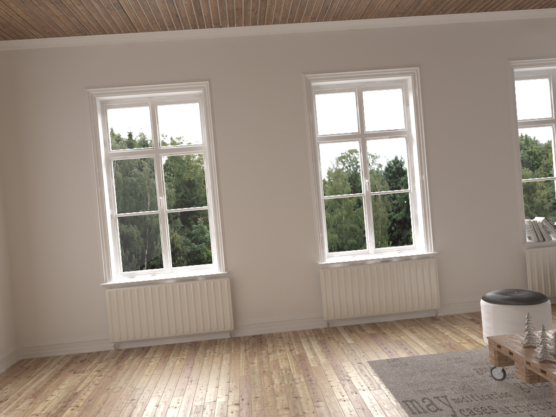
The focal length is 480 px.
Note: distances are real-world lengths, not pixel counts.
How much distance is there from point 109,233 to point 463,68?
158 inches

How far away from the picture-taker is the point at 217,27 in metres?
4.75

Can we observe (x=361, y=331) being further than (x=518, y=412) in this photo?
Yes

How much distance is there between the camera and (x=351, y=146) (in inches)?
203

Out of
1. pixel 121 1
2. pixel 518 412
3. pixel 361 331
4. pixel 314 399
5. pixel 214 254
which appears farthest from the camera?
pixel 214 254

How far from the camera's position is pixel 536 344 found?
3.01m

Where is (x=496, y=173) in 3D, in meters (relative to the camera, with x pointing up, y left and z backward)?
(0.37, -2.29, -5.06)

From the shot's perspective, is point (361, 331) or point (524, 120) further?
point (524, 120)

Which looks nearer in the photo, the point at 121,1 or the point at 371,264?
the point at 121,1

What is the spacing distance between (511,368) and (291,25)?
11.9 ft

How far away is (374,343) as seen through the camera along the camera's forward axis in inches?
168

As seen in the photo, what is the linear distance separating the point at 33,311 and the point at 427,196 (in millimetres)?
4130

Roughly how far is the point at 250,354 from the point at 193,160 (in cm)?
206

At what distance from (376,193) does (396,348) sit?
173 centimetres

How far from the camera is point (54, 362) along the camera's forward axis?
178 inches

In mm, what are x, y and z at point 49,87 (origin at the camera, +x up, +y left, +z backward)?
(1191, 2246, -4726)

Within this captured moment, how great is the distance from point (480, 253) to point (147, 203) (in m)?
3.53

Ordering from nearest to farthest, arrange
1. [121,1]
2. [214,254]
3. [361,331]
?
[121,1]
[361,331]
[214,254]

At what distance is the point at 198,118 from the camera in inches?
198

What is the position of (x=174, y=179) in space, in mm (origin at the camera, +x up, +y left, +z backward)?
(298, 1086, -5031)

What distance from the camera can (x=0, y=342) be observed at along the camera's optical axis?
442cm

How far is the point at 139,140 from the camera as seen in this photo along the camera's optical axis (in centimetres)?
500

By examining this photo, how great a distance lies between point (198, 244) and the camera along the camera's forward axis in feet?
16.6
